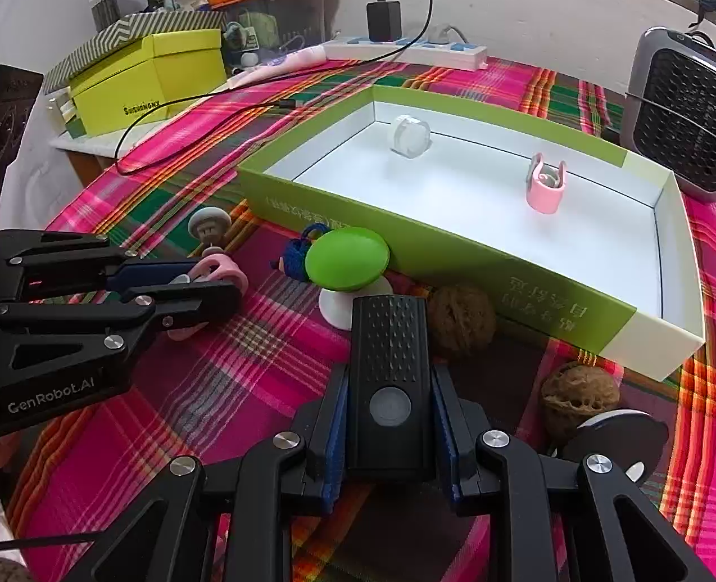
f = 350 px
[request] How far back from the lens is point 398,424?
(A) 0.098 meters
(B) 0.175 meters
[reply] A
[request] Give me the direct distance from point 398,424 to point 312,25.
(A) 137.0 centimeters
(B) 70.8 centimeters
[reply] B
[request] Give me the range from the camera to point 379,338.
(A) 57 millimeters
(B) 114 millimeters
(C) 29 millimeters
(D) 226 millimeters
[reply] B
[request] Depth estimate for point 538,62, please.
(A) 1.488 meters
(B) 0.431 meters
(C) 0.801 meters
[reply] B
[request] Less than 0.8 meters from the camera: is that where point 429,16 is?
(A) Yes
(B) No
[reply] A
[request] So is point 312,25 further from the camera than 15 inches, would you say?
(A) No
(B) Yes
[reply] B
